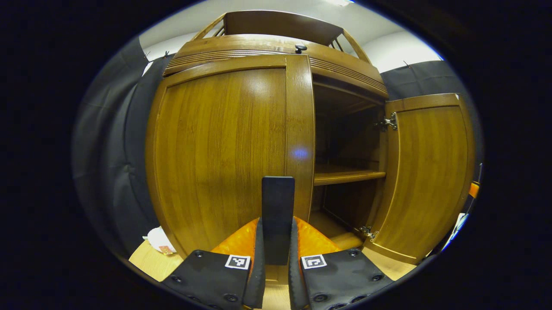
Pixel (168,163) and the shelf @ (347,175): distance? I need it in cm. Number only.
34

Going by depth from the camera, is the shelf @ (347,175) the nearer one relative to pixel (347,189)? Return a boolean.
true

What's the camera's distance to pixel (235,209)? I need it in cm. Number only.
17

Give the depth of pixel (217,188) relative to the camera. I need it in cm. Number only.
17

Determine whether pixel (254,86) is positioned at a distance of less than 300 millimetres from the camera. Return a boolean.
true

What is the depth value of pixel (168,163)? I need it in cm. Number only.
16

